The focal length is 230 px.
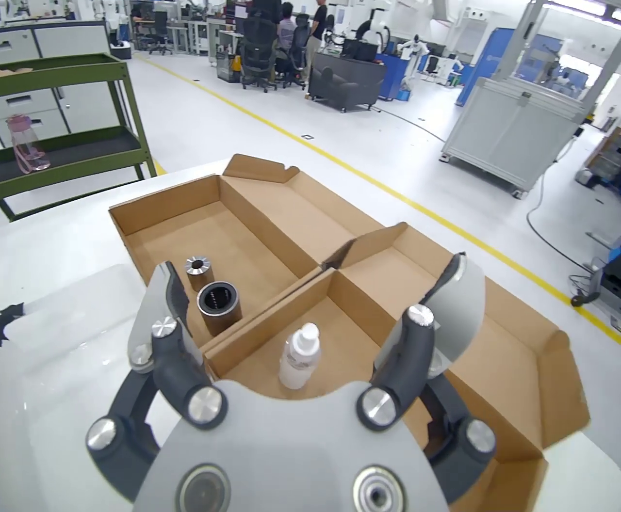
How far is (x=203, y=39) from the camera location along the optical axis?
4.340m

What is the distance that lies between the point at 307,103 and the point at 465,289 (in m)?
3.620

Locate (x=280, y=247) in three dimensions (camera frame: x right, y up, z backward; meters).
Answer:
(-0.043, -0.004, -0.416)

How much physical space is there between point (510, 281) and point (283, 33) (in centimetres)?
400.1

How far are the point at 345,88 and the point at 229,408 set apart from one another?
3.399 metres

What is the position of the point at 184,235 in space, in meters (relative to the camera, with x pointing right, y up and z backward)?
(-0.232, 0.018, -0.447)

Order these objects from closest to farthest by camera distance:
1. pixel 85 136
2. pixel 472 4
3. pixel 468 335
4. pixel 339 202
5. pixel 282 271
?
1. pixel 468 335
2. pixel 282 271
3. pixel 339 202
4. pixel 85 136
5. pixel 472 4

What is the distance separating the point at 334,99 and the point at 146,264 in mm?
3291

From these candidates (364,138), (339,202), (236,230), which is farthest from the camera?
(364,138)

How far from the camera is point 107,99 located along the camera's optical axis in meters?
1.441

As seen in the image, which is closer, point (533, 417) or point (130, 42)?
point (533, 417)

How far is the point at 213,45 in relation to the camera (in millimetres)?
3895

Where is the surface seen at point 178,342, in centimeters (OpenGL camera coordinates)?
(-4.3, -3.4, -7.8)

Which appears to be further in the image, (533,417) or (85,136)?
(85,136)

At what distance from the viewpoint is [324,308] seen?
374 mm

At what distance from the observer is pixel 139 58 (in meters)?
4.247

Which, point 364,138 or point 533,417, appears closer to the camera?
point 533,417

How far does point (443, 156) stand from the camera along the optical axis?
226.0 centimetres

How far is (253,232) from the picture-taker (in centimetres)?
47.0

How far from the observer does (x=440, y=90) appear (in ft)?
15.008

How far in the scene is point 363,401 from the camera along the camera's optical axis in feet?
0.183

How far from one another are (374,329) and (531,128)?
231.0 cm

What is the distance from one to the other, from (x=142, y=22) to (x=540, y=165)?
6.404m
